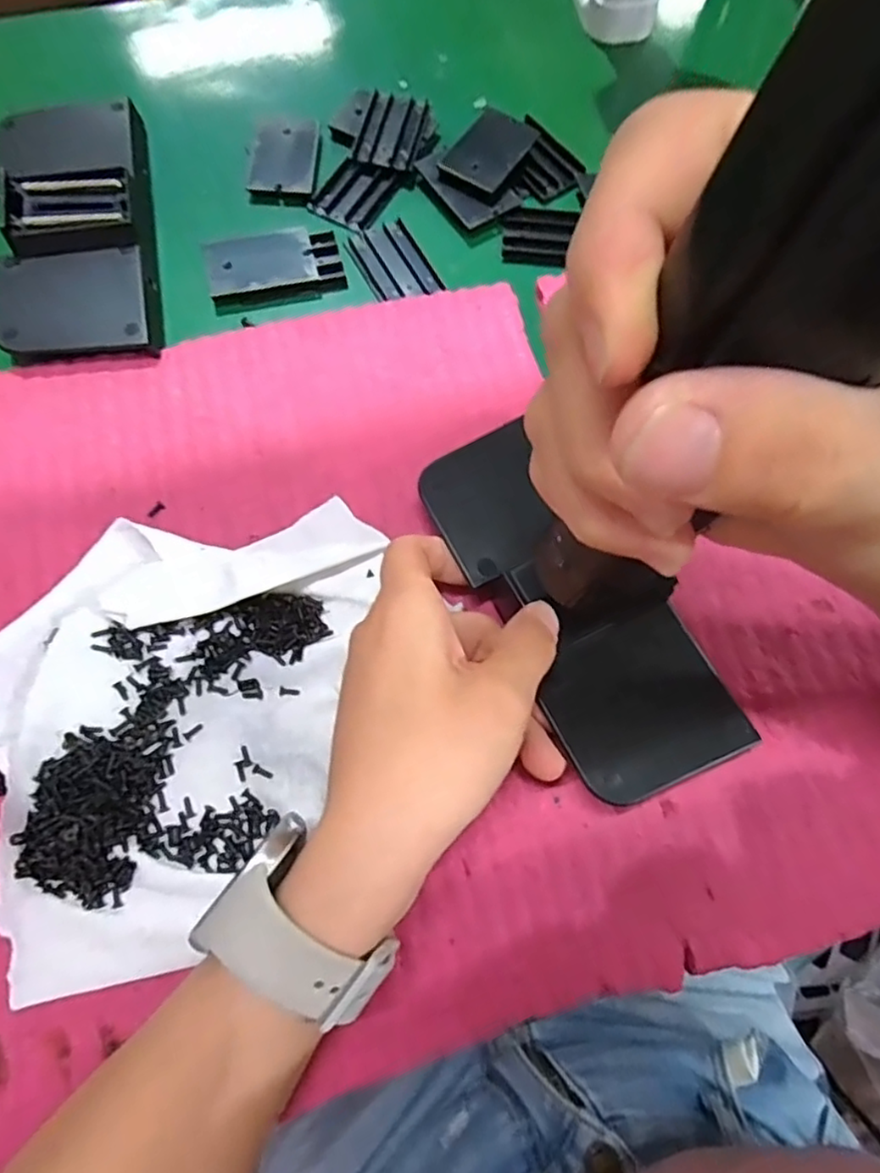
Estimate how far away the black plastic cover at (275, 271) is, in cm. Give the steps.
Edge pixels: (206, 276), (340, 254)
Real span ≈ 7.1 cm
Span in the image = √((340 - 206)² + (276 - 254)²) = 136 px
Focal length ≈ 660 px
Depth = focal length · real span / span in the image = 660 · 7.1 / 136 = 34.5 cm
